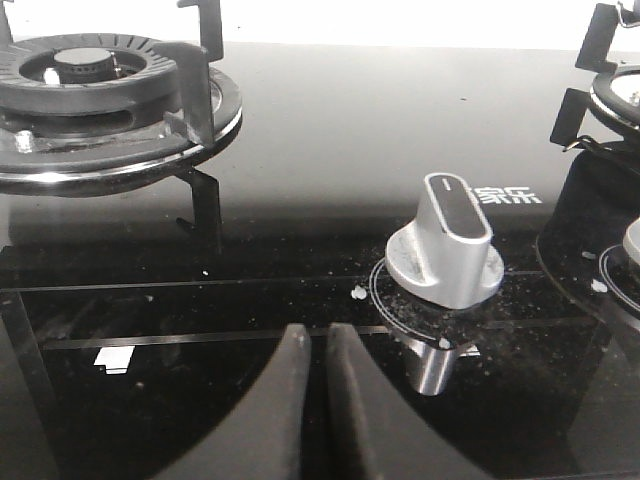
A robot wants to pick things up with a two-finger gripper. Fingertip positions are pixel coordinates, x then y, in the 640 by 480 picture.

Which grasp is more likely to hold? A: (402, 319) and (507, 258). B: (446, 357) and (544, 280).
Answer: A

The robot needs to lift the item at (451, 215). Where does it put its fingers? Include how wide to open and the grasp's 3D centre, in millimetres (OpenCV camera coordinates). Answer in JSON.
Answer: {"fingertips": [[355, 253], [532, 294]], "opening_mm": 66, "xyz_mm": [45, 20, 187]}

